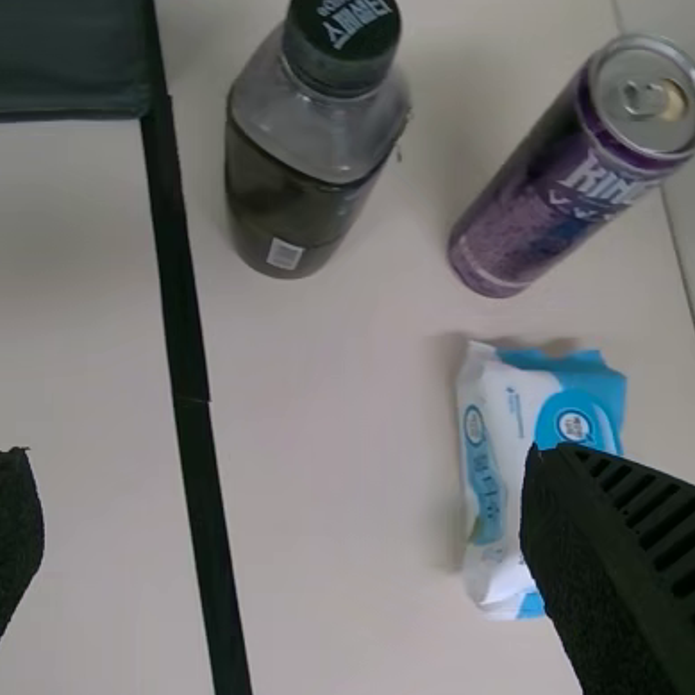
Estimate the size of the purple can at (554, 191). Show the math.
Real size ≈ 15.7 cm
Edge pixels: (464, 282), (688, 59)
Size in the image = √((688 − 464)² + (282 − 59)²) = 316 px
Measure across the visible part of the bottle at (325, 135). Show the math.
Real size ≈ 7.0 cm
Edge pixels: (226, 135), (397, 135)
Size in the image = 397 − 226 = 171 px
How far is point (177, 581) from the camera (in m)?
0.350
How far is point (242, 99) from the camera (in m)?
0.273
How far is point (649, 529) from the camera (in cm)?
8.9
